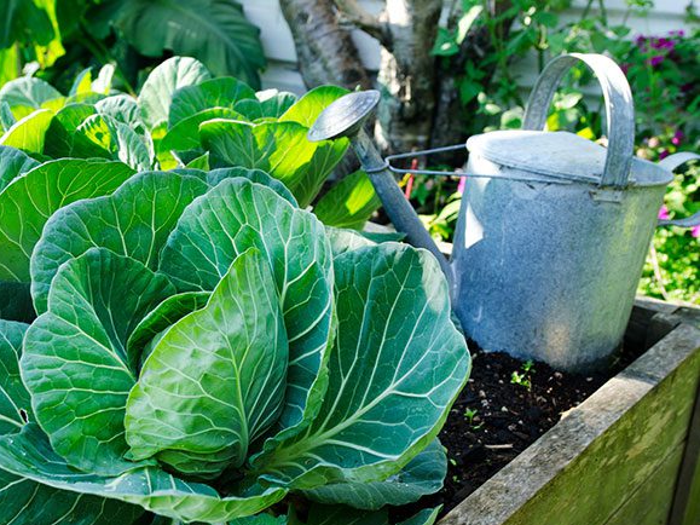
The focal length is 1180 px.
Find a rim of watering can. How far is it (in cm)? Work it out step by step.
Location: (557, 157)
Opposite edges: (468, 140), (671, 177)
Apparent size = sqrt((671 - 468)^2 + (177 - 140)^2) = 206 px
Actual size: about 24.7 cm
Distance = focal length * actual size / apparent size = 1180 * 24.7 / 206 = 141.5 cm
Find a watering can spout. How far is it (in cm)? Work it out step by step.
Location: (375, 168)
Opposite edges: (334, 103), (452, 296)
Apparent size = sqrt((452 - 334)^2 + (296 - 103)^2) = 226 px
Actual size: about 25.5 cm
Distance = focal length * actual size / apparent size = 1180 * 25.5 / 226 = 133.1 cm
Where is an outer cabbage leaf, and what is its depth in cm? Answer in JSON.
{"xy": [126, 484], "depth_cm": 91.0}
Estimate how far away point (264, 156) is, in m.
1.279
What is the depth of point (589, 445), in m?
1.234
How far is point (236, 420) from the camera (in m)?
0.974
